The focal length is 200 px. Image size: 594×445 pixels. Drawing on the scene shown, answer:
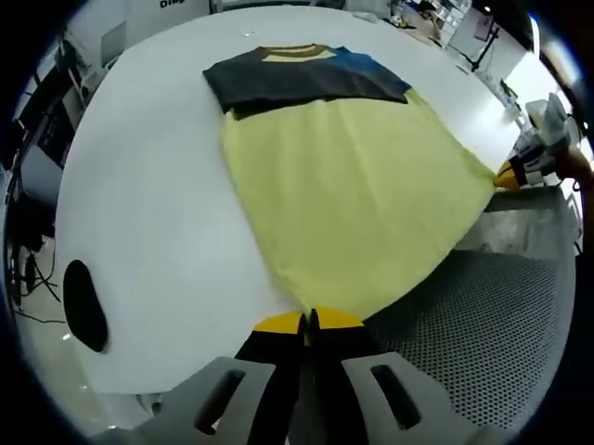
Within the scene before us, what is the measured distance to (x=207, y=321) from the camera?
132 mm

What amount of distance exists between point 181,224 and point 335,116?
0.207m

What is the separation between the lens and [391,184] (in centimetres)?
19.0

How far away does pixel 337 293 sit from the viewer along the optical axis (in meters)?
0.134

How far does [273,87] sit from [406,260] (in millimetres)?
251

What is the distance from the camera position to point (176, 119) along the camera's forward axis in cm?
18.9

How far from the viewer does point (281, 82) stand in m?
0.218

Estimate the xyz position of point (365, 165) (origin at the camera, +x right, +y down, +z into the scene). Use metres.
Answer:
(0.067, -0.060, 0.193)

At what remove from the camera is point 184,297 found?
134 millimetres

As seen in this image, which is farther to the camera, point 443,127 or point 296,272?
point 443,127

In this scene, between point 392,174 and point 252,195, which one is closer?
point 252,195

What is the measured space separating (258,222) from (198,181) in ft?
0.243

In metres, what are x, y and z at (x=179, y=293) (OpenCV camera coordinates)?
(-0.102, 0.060, 0.135)

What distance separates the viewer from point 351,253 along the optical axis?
0.155 meters

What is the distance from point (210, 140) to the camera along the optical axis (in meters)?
0.183

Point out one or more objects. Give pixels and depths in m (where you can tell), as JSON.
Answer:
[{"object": "garment", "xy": [348, 199], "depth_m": 0.175}, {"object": "brown-striped collar", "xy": [290, 52]}, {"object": "white table", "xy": [149, 195], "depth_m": 0.156}]

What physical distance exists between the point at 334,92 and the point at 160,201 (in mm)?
253

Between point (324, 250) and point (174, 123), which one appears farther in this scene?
point (174, 123)
